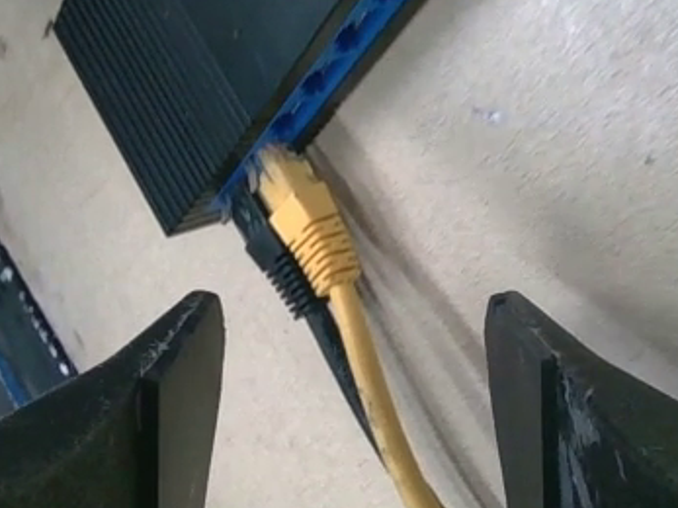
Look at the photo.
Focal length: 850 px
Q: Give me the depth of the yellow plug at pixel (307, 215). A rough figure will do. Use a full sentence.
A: From the viewpoint of this photo, the yellow plug at pixel (307, 215) is 7 inches away.
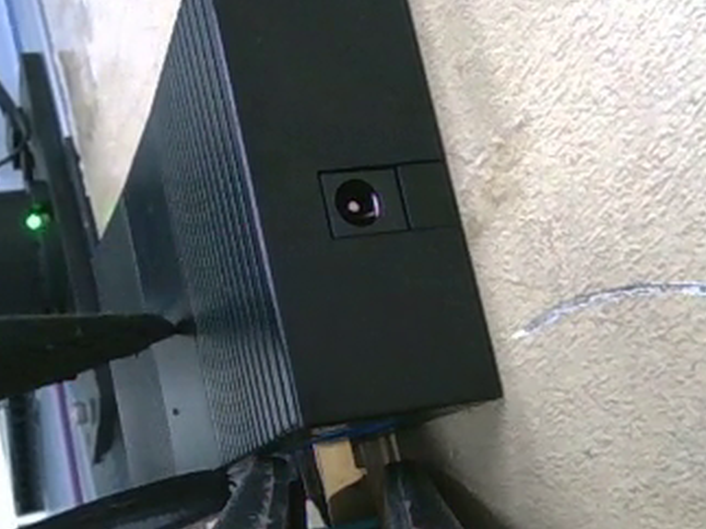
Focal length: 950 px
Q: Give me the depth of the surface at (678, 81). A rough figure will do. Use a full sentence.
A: From the viewpoint of this photo, the surface at (678, 81) is 4 inches away.
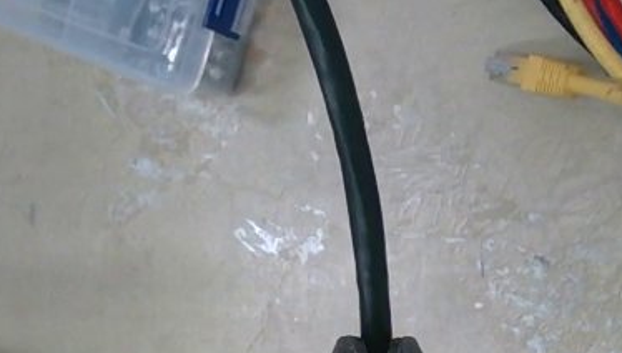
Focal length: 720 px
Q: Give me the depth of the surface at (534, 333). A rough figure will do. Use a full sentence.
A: From the viewpoint of this photo, the surface at (534, 333) is 11 inches away.
